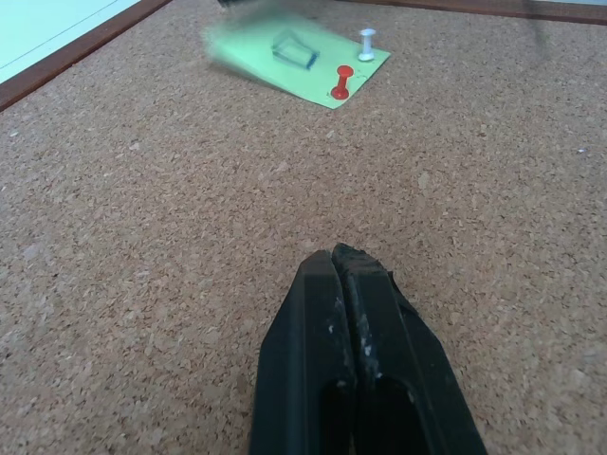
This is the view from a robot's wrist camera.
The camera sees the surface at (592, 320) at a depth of 9.2 cm.
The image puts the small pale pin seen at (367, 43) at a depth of 18.0 cm.
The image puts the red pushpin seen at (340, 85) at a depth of 15.9 cm.
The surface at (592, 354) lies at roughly 8.7 cm from the camera.
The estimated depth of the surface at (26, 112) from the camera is 16.8 cm.
